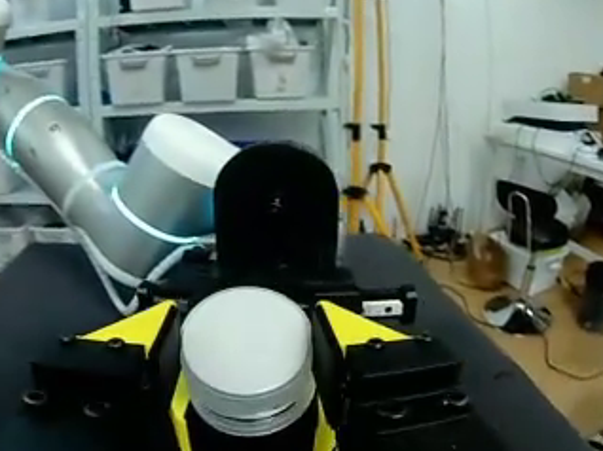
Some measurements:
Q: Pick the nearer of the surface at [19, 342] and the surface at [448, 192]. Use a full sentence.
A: From the camera's viewpoint, the closer of the surface at [19, 342] and the surface at [448, 192] is the surface at [19, 342].
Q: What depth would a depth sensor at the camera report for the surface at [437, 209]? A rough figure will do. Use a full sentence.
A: The camera sees the surface at [437, 209] at a depth of 2.6 metres.
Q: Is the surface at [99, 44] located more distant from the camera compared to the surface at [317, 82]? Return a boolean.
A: false
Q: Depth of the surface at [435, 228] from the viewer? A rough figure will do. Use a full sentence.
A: The distance from the camera to the surface at [435, 228] is 2.6 metres.
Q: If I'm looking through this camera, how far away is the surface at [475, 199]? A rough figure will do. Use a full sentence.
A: The surface at [475, 199] lies at roughly 2.6 metres from the camera.
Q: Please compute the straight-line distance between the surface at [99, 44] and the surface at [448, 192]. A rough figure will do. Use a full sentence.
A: The vector from the surface at [99, 44] to the surface at [448, 192] has a length of 2.2 metres.
